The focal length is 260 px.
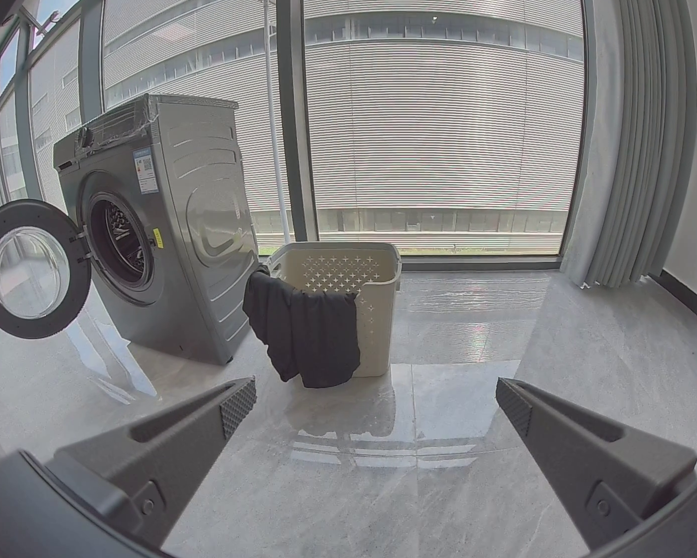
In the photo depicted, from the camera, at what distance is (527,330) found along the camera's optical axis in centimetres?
85.2

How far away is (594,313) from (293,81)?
5.411 feet

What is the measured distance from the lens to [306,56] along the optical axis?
3.050 ft

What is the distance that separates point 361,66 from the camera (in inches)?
36.83

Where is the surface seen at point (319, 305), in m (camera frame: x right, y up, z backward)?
(-0.068, -0.062, -0.613)

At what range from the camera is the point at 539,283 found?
111.1cm

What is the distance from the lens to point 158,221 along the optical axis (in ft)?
1.863

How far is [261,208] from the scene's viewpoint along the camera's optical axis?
52.67 inches

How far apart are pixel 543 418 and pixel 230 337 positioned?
0.930 m

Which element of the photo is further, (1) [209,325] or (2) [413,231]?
(2) [413,231]

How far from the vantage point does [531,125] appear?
0.941 m

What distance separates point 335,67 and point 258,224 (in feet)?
2.969

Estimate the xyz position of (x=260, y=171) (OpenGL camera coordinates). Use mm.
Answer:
(-460, 540, -1229)

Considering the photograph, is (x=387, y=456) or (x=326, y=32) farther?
(x=326, y=32)

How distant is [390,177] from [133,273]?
3.854ft

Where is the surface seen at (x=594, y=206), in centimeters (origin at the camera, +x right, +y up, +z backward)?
(109.4, 29.9, -82.7)

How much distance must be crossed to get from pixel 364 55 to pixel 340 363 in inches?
48.79

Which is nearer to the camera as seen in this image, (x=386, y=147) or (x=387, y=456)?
(x=387, y=456)

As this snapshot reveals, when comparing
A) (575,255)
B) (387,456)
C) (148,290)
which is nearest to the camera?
(387,456)

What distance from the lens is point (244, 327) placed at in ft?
3.076

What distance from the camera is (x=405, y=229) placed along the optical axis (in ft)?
4.383

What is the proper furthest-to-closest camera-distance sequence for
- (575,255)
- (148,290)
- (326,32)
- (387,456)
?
1. (575,255)
2. (326,32)
3. (148,290)
4. (387,456)

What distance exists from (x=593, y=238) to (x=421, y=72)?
1108mm
